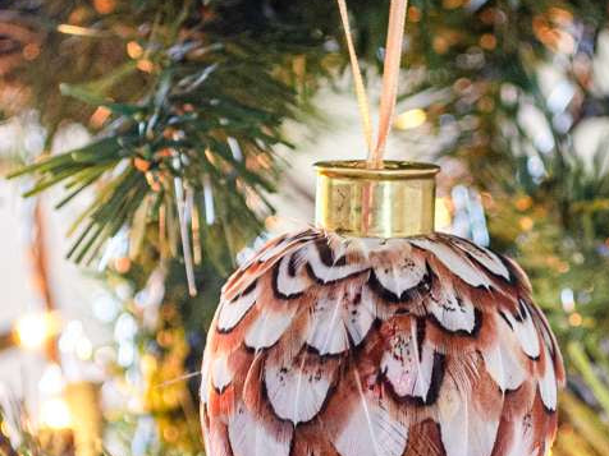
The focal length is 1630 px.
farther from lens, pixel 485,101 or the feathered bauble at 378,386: pixel 485,101
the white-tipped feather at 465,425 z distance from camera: 35 centimeters
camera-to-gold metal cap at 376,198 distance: 36 centimeters
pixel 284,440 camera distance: 35 centimeters
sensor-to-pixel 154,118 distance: 41 centimeters
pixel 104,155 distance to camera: 40 centimeters
